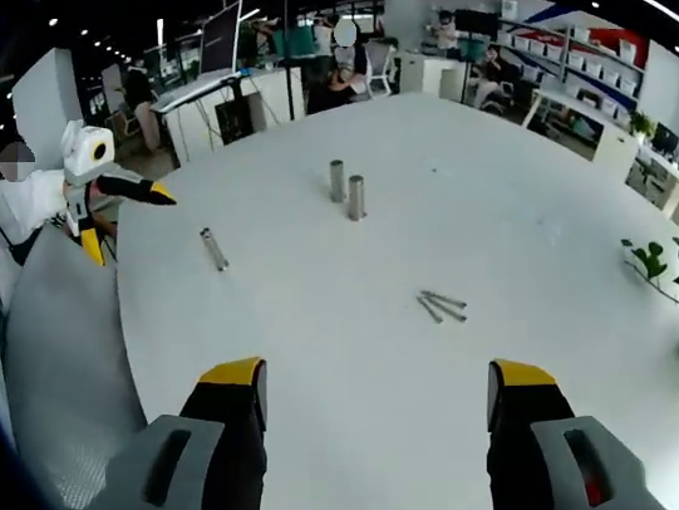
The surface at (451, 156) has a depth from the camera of 51.6 cm.
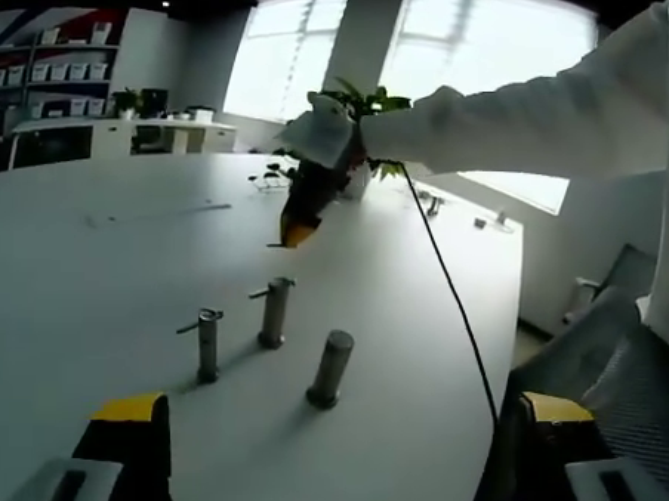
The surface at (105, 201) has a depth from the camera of 48.2 cm.
